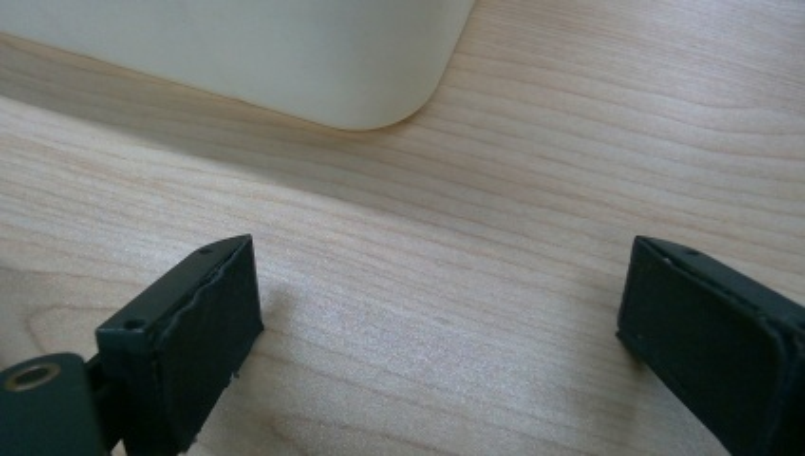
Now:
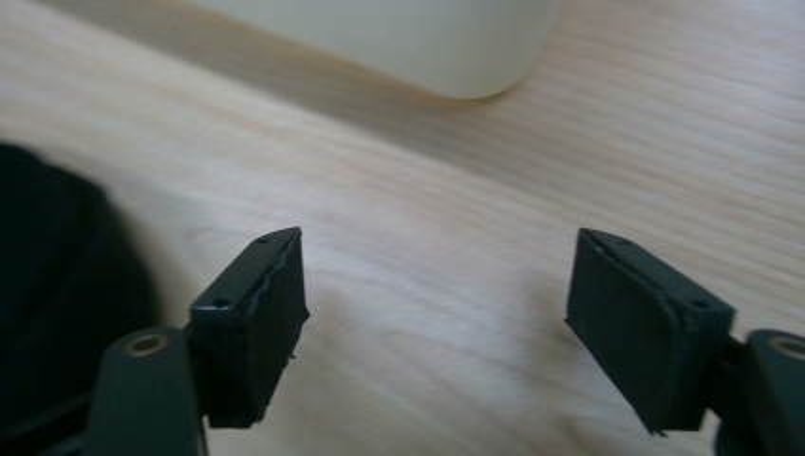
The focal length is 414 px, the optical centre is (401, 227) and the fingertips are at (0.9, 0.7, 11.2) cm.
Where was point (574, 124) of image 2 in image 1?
[487, 148]
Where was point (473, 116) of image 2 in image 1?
[376, 148]
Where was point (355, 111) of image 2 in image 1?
[243, 152]
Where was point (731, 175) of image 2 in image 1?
[660, 191]
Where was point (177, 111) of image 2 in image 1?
[27, 167]
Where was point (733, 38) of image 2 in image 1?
[641, 50]
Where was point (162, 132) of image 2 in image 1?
[3, 193]
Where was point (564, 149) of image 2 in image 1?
[478, 176]
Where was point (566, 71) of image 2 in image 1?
[475, 92]
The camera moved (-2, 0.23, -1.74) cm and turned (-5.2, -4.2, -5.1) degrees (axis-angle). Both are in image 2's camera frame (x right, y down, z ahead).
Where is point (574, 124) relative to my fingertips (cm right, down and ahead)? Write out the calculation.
Same point in image 1: (487, 148)
Lens distortion: small
With the camera's turn undone = (487, 148) rotated by (5.2, 4.2, 5.1) degrees = (530, 116)
Parallax in x = 530 − 574 = -44 px
Pixels from centre = 530 − 401 = 129 px
Depth = (focal length × move right − pixels from centre × move ahead) ÷ parallax = (414 × (-2) − 129 × (-1.74)) ÷ (-44) = (-828 − (-224.46)) ÷ (-44) = -603.54 ÷ (-44) = 13.7 cm
Right of the camera = (x − centre x) × depth ÷ focal length = (574 − 401) × 13.7 ÷ 414 = 5.7 cm
Down from the camera = (y − centre y) × depth ÷ focal length = (124 − 227) × 13.7 ÷ 414 = -3.4 cm
From the fingertips = (right, down, depth) − fingertips = (5.7, -3.4, 13.7) − (0.9, 0.7, 11.2) = (4.8, -4.1, 2.5) cm
Would closing now pinch that exact spot? no
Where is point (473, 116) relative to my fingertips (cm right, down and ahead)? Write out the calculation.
Same point in image 1: (376, 148)
Lens distortion: small
With the camera's turn undone = (376, 148) rotated by (5.2, 4.2, 5.1) degrees = (415, 108)
Parallax in x = 415 − 473 = -58 px
Pixels from centre = 415 − 401 = 14 px
Depth = (focal length × move right − pixels from centre × move ahead) ÷ parallax = (414 × (-2) − 14 × (-1.74)) ÷ (-58) = (-828 − (-24.36)) ÷ (-58) = -803.64 ÷ (-58) = 13.9 cm
Right of the camera = (x − centre x) × depth ÷ focal length = (473 − 401) × 13.9 ÷ 414 = 2.4 cm
Down from the camera = (y − centre y) × depth ÷ focal length = (116 − 227) × 13.9 ÷ 414 = -3.7 cm
From the fingertips = (right, down, depth) − fingertips = (2.4, -3.7, 13.9) − (0.9, 0.7, 11.2) = (1.5, -4.4, 2.7) cm
Would closing now pinch that exact spot? no
